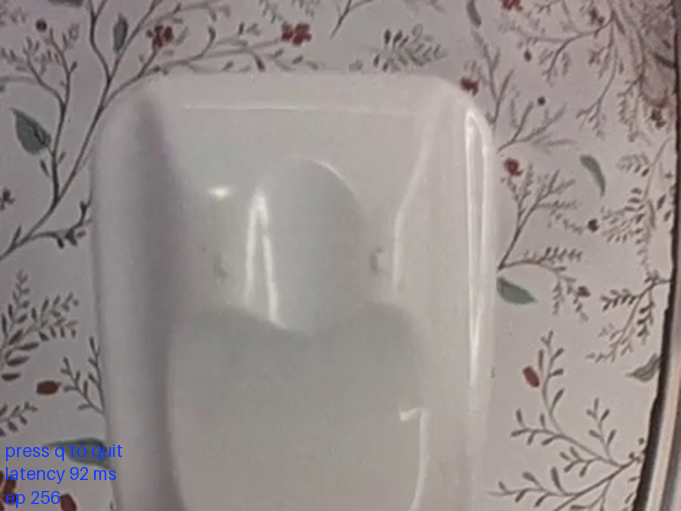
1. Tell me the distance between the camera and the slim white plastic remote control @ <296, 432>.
I'd estimate 0.067 metres.
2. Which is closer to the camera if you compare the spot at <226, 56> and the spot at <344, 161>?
Closer: the spot at <344, 161>
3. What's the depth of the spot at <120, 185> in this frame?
Somewhere near 0.066 metres.
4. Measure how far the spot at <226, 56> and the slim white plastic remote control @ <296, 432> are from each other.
About 0.294 metres.
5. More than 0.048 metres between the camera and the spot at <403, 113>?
Yes
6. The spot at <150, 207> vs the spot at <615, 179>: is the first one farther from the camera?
No
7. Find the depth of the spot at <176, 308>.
I'd estimate 0.064 metres.
